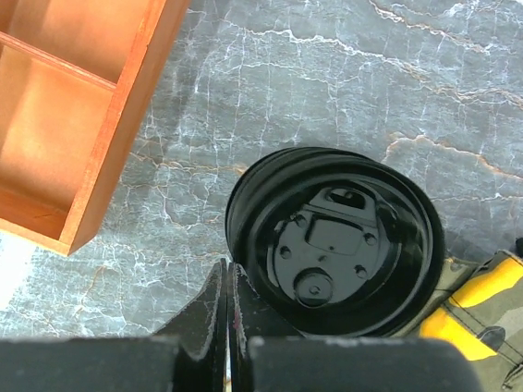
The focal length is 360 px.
the camouflage cloth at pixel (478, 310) lateral side relative to the gripper: right
